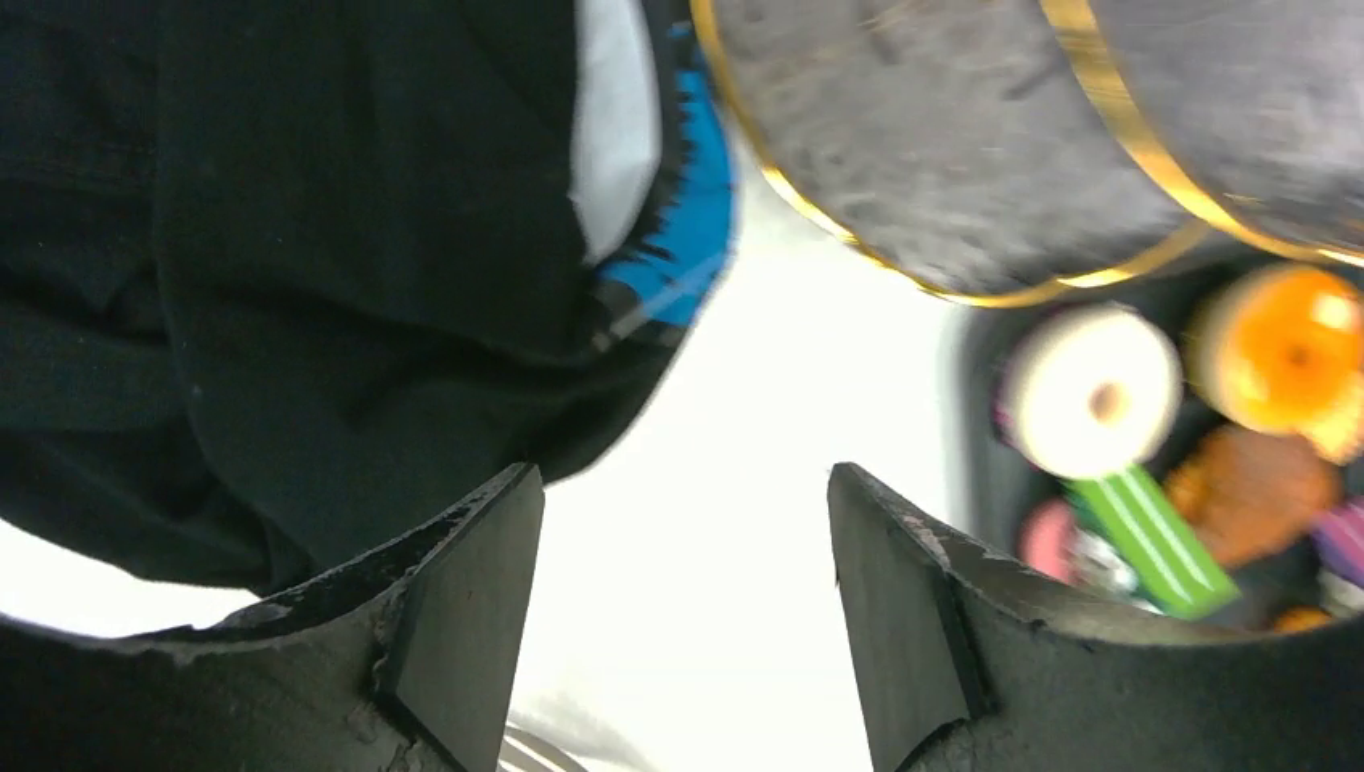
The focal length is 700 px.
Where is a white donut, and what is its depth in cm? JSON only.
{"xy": [1091, 390], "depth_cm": 26.8}
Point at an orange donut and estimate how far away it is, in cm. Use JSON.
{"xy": [1276, 354], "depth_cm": 28.2}
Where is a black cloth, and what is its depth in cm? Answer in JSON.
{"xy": [299, 309], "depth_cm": 15.9}
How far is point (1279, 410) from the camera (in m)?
0.287
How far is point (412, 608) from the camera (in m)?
0.077
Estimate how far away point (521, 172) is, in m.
0.143
